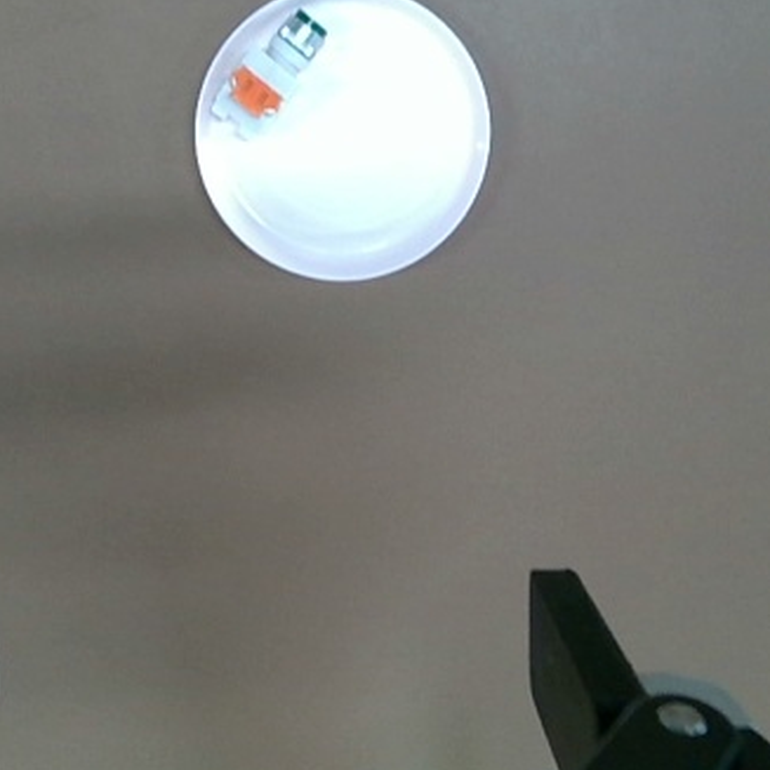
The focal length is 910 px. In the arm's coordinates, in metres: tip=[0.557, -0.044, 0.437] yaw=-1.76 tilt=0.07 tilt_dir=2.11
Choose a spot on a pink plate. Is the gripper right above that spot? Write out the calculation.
Pink plate: pixel (375, 196)
Where the gripper would land: (336, 238)
Gap right in the picture ~ 0.025 m
Gap up in the picture ~ 0.027 m
Picture right, in the arm's axes = (cos(yaw), sin(yaw)) = (cos(-1.76), sin(-1.76)) = (-0.188, -0.982)
Picture up, in the arm's axes = (-sin(yaw), cos(yaw)) = (0.982, -0.188)
Move = gap right * picture right + gap up * picture up = 0.025 * (-0.188, -0.982) + 0.027 * (0.982, -0.188) = (0.022, -0.030) m
Goal = tip + move = (0.557, -0.044) + (0.022, -0.030) = (0.579, -0.074) m
Distance to move = sqrt(0.022**2 + (-0.030)**2) = 0.037 m
Lined up (within 0.02 m)? 0.037 >= 0.02, so no
